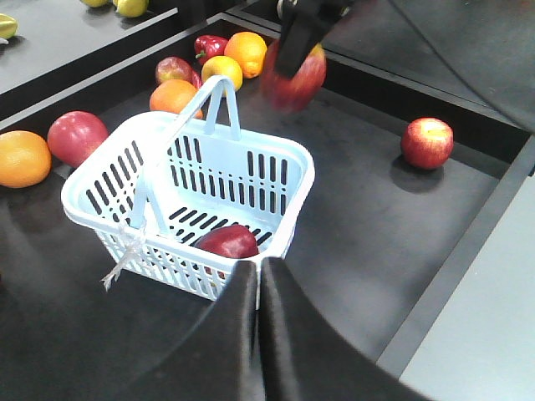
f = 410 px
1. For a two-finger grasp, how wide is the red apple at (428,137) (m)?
Best guess: 0.07 m.
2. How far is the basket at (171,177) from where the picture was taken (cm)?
Roughly 65 cm from the viewpoint.
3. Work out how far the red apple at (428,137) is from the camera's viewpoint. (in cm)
63 cm or so.
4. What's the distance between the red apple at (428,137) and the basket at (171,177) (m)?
Roughly 0.40 m in a straight line.
